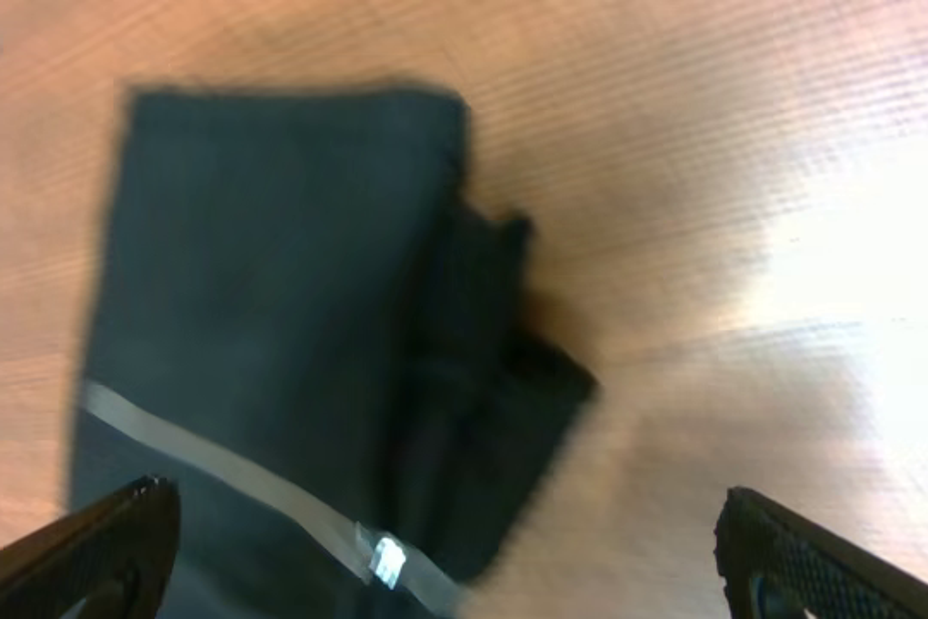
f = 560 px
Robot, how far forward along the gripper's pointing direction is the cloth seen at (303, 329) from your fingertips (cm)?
6.3 cm
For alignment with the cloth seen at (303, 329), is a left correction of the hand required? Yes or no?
Yes
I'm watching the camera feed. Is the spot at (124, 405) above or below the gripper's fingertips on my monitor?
Above
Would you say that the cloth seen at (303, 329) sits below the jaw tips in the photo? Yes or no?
No
